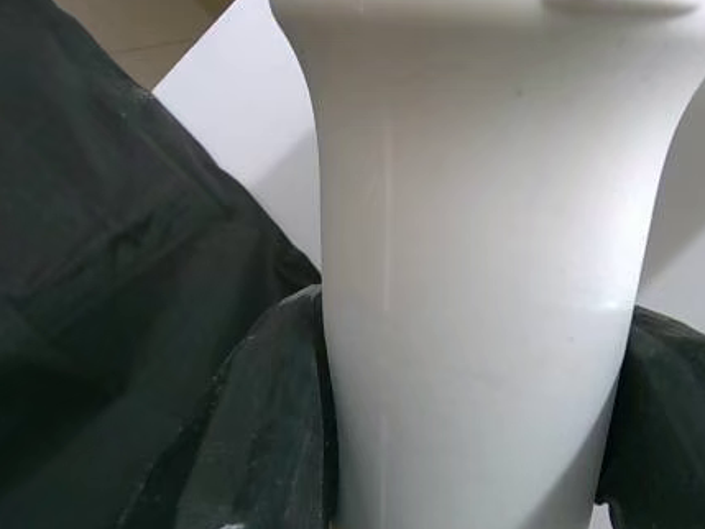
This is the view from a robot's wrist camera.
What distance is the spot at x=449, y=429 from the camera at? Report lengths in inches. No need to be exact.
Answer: Depth: 3 inches.
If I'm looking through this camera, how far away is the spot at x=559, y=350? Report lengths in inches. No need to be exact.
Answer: Around 3 inches.
